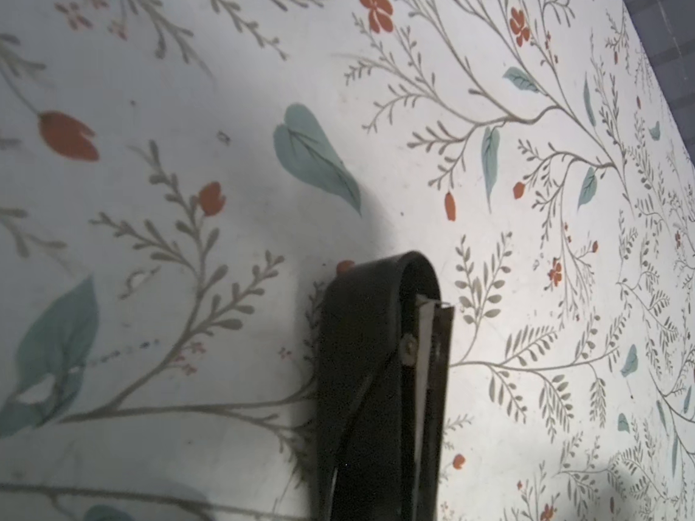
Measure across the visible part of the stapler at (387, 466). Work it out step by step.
Real size ≈ 3.3 cm
Edge pixels: (316, 463), (439, 469)
Apparent size = √((439 - 316)² + (469 - 463)²) = 123 px
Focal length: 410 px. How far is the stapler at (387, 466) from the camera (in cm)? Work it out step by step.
Depth = focal length × real size / apparent size = 410 × 3.3 / 123 = 11.0 cm
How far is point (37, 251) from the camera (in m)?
0.08
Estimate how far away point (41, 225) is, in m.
0.08
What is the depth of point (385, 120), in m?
0.13
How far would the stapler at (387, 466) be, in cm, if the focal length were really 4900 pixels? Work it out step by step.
Depth = focal length × real size / apparent size = 4900 × 3.3 / 123 = 131.5 cm
